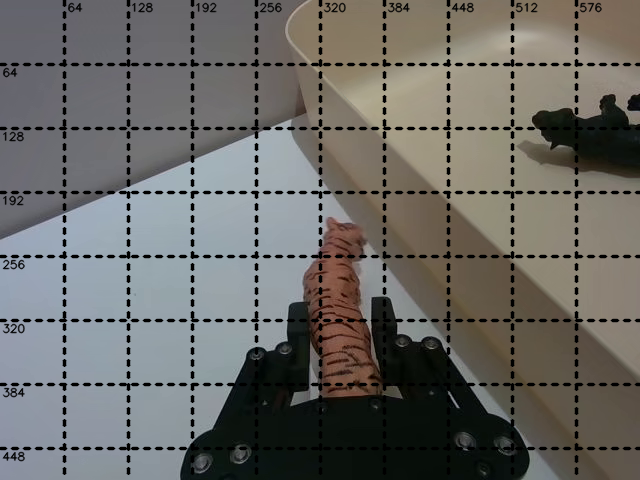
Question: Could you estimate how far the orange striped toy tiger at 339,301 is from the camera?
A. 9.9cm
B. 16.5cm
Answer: B

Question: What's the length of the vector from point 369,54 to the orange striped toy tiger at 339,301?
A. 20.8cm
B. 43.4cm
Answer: A

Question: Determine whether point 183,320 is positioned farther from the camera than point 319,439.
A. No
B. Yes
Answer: B

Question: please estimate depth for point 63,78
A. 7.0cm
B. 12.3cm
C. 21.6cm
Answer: C

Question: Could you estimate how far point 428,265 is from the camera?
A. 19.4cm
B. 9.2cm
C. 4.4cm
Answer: A

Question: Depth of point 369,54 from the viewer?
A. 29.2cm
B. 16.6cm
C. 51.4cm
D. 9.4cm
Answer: A

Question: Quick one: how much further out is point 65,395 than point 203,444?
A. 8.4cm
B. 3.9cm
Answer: A

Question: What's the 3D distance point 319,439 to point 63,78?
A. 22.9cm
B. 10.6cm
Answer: A

